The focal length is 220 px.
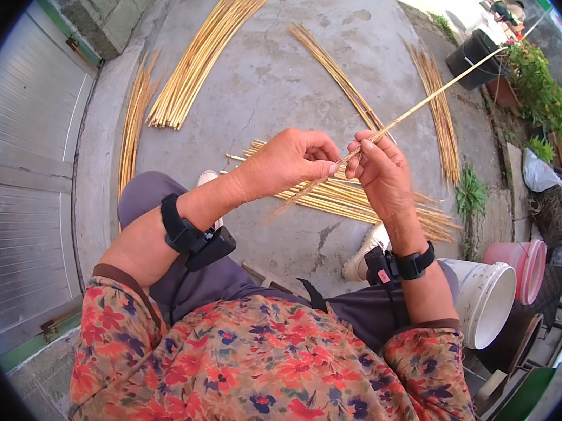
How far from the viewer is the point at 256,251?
69.2 centimetres

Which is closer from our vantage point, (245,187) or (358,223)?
(245,187)

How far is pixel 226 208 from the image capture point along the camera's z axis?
0.224 metres

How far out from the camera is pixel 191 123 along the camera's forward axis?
2.231 feet

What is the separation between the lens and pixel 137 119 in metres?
0.634

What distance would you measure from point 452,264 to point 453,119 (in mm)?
758

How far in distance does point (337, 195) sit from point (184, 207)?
587mm

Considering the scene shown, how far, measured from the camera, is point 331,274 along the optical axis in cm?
70.4

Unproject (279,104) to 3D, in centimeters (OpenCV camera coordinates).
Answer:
(-0.9, -37.5, 70.5)

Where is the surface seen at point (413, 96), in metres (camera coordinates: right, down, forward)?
(0.627, -0.547, 0.785)

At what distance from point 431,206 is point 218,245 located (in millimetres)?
858

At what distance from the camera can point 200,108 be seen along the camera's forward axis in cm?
68.8

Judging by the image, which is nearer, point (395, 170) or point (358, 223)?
point (395, 170)

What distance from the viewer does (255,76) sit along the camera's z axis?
697 mm

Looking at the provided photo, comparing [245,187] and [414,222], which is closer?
[245,187]

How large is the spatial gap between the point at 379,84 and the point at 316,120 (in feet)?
1.257

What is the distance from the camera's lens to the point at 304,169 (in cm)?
22.5

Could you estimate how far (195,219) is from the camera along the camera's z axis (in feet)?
0.707

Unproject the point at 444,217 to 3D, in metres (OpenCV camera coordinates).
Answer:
(0.721, 0.034, 0.756)

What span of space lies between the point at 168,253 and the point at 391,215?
27.5 cm

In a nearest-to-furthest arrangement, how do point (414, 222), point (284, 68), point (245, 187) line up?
point (245, 187), point (414, 222), point (284, 68)

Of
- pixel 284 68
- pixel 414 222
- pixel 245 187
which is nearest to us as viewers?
pixel 245 187

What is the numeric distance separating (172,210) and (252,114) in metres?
0.588
